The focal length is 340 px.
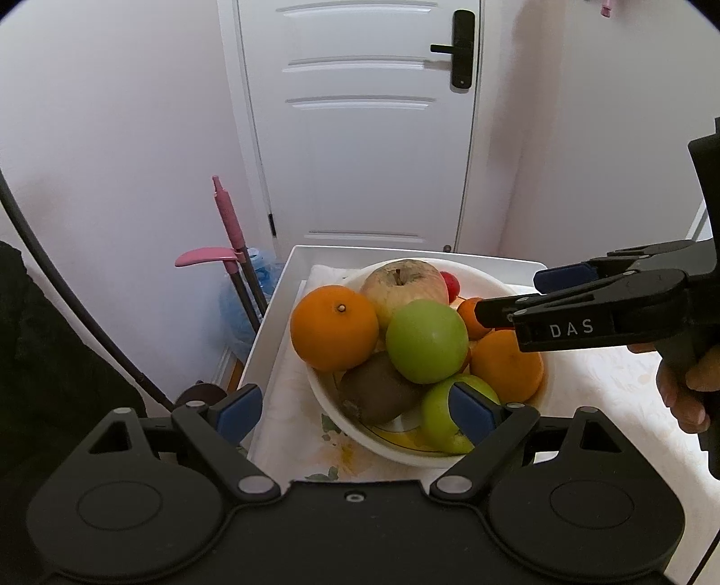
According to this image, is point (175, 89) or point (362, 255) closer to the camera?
point (362, 255)

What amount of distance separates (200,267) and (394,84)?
0.834 metres

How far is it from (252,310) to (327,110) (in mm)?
782

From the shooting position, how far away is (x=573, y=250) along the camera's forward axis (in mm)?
693

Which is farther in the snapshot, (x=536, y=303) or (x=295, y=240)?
(x=295, y=240)

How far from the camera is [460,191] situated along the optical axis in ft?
3.721

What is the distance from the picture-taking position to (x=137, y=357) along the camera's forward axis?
2.179ft

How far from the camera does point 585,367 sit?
26.4cm

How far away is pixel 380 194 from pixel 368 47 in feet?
1.801

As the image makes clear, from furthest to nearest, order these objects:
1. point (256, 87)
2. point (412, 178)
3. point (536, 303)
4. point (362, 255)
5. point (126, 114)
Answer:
point (412, 178), point (256, 87), point (126, 114), point (362, 255), point (536, 303)

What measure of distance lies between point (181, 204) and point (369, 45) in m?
0.735

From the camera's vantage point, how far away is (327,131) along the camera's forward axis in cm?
102.7

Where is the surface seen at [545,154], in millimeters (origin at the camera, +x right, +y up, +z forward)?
(561, 468, 794)

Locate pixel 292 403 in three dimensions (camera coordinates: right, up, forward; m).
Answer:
(-0.048, -0.069, 0.247)

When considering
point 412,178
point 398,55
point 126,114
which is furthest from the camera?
point 412,178

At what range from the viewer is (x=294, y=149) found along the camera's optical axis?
1.084m

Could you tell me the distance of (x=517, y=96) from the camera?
826 millimetres

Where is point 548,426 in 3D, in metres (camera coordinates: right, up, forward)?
(0.058, -0.034, 0.084)

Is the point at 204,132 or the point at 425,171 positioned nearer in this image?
the point at 204,132

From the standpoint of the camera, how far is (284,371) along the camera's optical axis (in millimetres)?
265

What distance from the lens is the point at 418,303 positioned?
210mm

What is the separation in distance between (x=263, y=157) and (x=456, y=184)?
711 mm

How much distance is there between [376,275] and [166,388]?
764 mm
